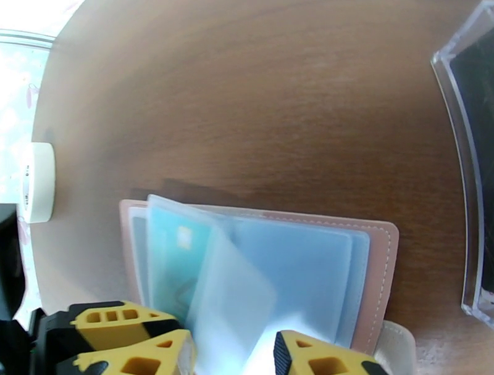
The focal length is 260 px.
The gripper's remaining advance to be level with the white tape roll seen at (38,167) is 0.182 m.
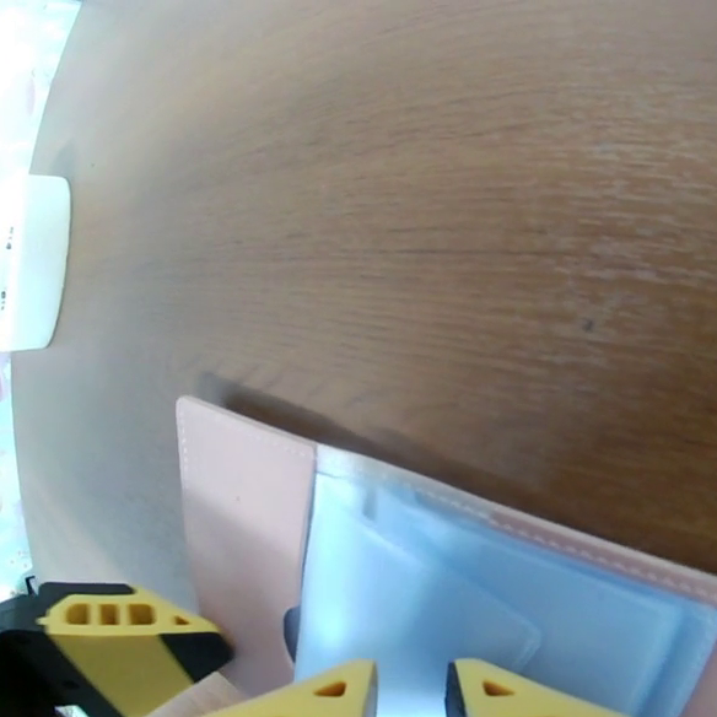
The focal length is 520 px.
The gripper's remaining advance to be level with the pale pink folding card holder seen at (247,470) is 0.047 m.
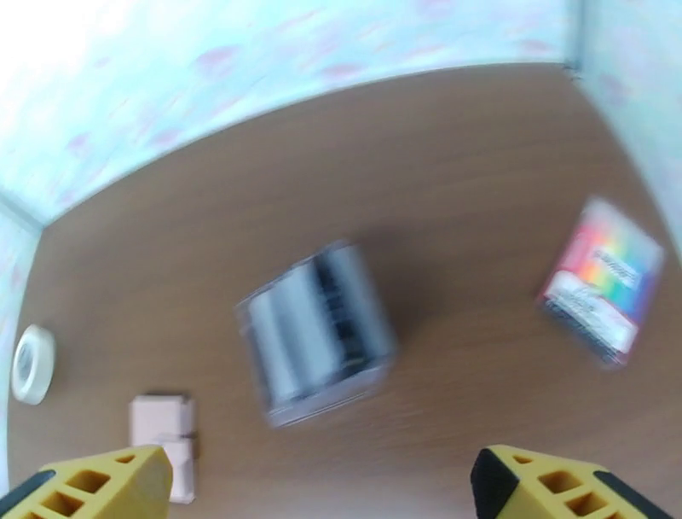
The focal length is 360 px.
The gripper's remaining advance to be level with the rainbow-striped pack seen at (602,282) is 0.160 m.
